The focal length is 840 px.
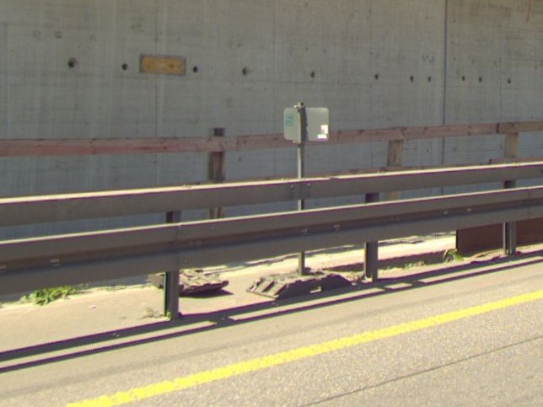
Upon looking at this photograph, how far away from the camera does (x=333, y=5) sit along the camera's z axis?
11414 mm

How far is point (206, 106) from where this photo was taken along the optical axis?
1032cm

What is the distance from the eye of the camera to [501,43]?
1368 centimetres

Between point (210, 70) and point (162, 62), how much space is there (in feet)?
2.19

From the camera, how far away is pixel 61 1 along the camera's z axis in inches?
358

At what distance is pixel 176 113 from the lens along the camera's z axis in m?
10.1

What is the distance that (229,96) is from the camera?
34.4ft

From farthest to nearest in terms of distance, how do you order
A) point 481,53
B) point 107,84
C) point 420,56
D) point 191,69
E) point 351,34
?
point 481,53 → point 420,56 → point 351,34 → point 191,69 → point 107,84

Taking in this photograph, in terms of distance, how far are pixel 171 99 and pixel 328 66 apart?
249 cm

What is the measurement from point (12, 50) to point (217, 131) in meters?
2.36

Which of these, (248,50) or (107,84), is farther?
(248,50)

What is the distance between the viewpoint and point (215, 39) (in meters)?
10.3

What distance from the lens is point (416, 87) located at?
41.0 feet

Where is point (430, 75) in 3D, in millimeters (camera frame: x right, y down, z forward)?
(2458, -1904, 12685)

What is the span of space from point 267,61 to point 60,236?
341 cm

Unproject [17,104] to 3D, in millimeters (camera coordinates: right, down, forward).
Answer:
(-2655, -1012, 8924)

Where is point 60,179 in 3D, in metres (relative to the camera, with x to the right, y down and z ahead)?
(-2.27, -0.27, 9.27)

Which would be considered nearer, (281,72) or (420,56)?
(281,72)

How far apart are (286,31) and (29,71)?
11.5 feet

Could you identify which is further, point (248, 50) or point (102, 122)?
point (248, 50)

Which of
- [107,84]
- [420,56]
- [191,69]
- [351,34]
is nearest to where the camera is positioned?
[107,84]

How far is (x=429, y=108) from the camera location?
12.7 metres

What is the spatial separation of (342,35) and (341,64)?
1.25ft
